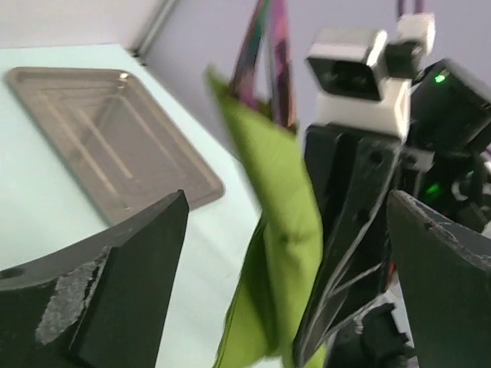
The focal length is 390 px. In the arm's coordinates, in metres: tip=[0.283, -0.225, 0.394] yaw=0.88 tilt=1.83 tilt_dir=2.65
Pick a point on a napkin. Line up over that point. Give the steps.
Napkin: at (278, 230)
Spot straight below the gripper: (282, 202)
Error right in the image ~ 0.007 m
Error up in the image ~ -0.001 m
Image right, in the arm's axes = (cos(yaw), sin(yaw)) = (cos(0.88), sin(0.88)) = (0.637, 0.771)
Image up, in the arm's axes = (-sin(yaw), cos(yaw)) = (-0.771, 0.637)
Move = error right * image right + error up * image up = 0.007 * (0.637, 0.771) + (-0.001) * (-0.771, 0.637) = (0.005, 0.005) m
New position = tip + move = (0.283, -0.225) + (0.005, 0.005) = (0.288, -0.220) m
Distance to move = sqrt(0.005**2 + 0.005**2) = 0.007 m
Lined up to begin with (within 0.02 m)? 0.007 < 0.02, so yes
